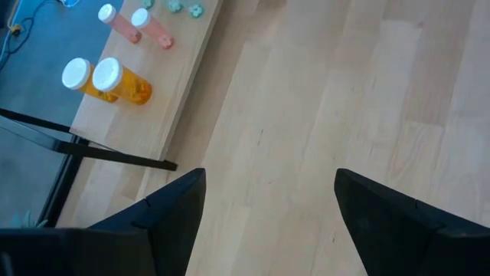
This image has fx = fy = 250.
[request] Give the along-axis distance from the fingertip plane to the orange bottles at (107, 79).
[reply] 8.8 in along the approach axis.
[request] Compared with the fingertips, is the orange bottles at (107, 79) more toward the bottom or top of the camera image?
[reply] The orange bottles at (107, 79) is closer to the top edge than the fingertips.
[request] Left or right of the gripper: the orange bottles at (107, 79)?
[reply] Left.
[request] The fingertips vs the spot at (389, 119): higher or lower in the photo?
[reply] In the photo, the fingertips appear lower than the spot at (389, 119).
